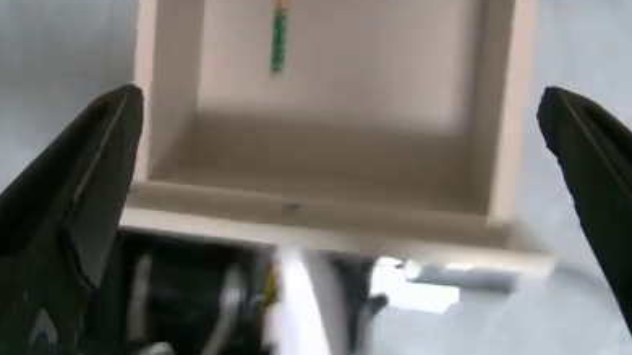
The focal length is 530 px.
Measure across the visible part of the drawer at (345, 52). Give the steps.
Physical size ≈ 34.0 cm
Edges: (138, 39), (529, 64)
Size in the image = √((529 − 138)² + (64 − 39)²) = 392 px
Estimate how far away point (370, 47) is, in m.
0.59
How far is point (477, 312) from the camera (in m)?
0.92
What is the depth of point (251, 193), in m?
0.49
